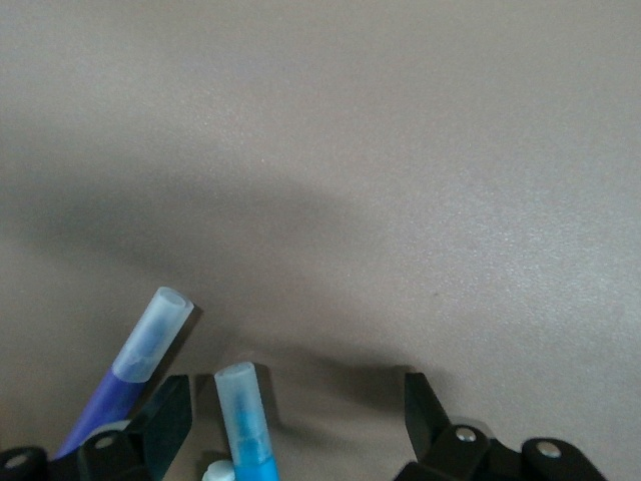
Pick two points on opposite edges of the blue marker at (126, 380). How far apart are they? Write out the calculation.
Physical size ≈ 1.4 cm
Opposite edges: (109, 370), (141, 389)
Size in pixels = √((141 - 109)² + (389 - 370)²) = 37 px
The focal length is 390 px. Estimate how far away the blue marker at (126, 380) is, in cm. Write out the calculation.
Depth = focal length · physical size / size in pixels = 390 · 1.4 / 37 = 14.8 cm
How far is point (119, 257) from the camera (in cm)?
15.7
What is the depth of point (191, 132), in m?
0.154
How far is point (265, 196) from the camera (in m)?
0.152
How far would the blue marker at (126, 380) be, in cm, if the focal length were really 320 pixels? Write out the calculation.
Depth = focal length · physical size / size in pixels = 320 · 1.4 / 37 = 12.1 cm
